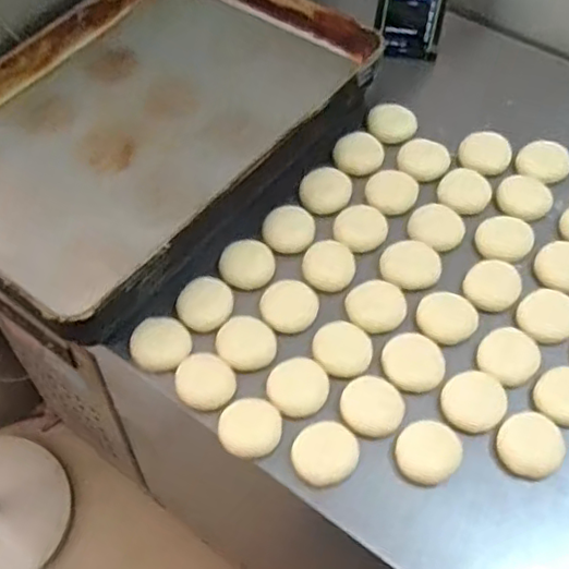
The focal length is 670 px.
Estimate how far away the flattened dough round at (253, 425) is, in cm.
71.2
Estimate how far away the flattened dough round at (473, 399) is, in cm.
71.4
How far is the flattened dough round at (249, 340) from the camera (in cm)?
76.1
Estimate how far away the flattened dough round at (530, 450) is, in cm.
68.5
